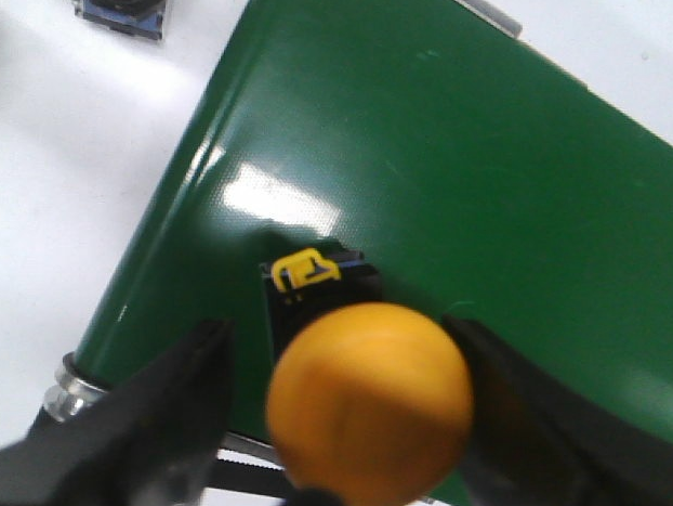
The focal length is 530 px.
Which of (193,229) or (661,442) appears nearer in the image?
(661,442)

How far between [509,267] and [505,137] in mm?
44

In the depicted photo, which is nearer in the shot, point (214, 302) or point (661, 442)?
point (661, 442)

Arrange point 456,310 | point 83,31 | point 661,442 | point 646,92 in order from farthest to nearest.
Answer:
point 646,92, point 83,31, point 456,310, point 661,442

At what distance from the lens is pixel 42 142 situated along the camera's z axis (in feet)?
0.669

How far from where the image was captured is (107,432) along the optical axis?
72mm

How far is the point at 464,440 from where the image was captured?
10.3cm

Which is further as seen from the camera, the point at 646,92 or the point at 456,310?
the point at 646,92

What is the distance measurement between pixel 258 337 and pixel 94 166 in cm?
10.4

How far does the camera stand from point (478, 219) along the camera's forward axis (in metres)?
0.175

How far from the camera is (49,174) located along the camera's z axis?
20.6 centimetres

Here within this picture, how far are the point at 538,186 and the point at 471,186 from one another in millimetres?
25

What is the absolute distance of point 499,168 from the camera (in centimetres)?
17.4

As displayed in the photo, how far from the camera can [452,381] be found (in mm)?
103

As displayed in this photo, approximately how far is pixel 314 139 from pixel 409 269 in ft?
0.169

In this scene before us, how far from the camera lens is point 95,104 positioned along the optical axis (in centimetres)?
20.6

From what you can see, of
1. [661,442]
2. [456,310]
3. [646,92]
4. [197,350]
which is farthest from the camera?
[646,92]

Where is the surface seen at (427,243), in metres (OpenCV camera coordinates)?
(0.030, -0.003, 0.172)

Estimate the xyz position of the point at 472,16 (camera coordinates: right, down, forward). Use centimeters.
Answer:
(4.2, -7.4, 16.4)

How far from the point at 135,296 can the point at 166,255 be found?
0.047 feet

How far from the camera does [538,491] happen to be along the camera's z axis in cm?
8.2

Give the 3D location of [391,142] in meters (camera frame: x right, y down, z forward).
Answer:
(0.017, -0.034, 0.164)

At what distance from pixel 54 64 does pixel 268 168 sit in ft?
0.354
